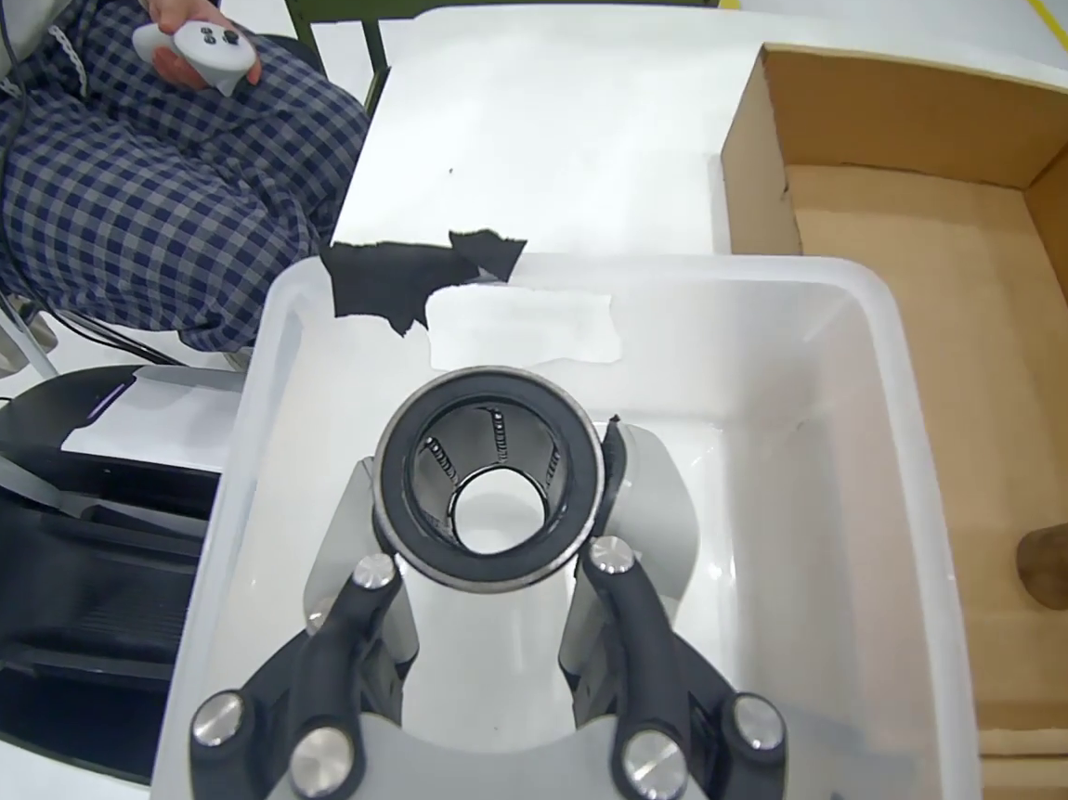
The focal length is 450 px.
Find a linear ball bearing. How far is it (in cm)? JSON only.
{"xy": [488, 389], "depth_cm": 11.1}
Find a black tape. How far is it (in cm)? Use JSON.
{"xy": [413, 279], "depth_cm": 14.5}
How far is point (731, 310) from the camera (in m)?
0.145
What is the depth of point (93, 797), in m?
0.390
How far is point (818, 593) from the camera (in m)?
0.141
